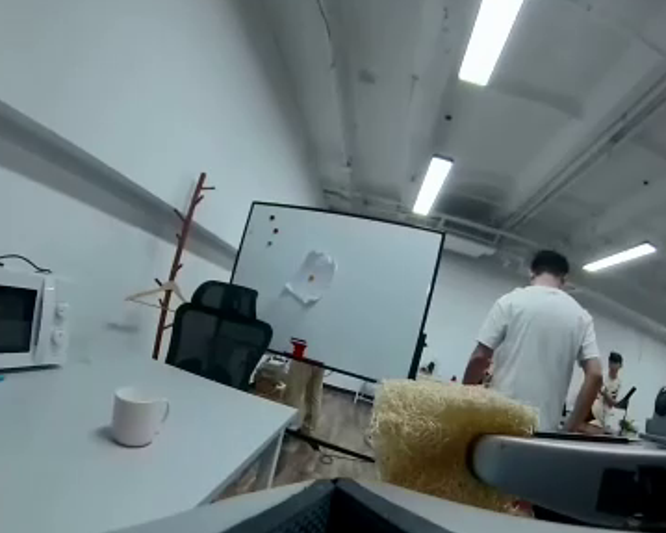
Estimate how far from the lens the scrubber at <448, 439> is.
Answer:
0.4 ft
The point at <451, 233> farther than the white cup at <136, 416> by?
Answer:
12.9 ft
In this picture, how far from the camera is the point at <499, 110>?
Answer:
7.6 ft
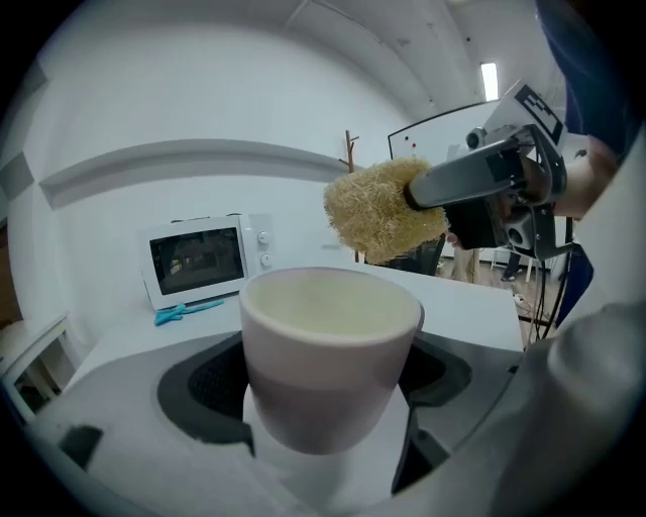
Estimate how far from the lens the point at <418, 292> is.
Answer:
1.2 ft
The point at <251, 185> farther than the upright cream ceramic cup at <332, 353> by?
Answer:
2.7 ft
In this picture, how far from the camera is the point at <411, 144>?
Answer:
2.9 ft
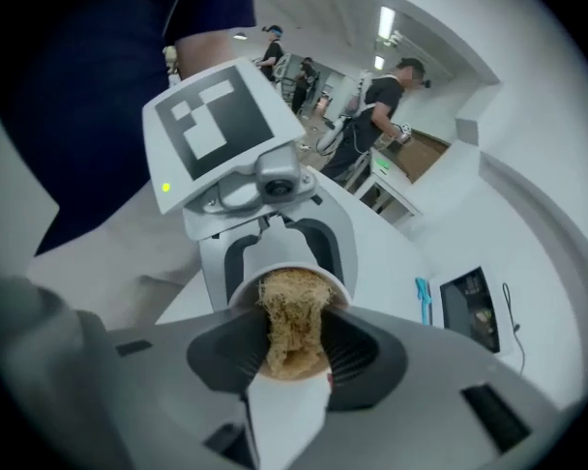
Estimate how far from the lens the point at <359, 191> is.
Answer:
3.4 ft
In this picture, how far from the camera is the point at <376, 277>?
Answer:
1.2 ft
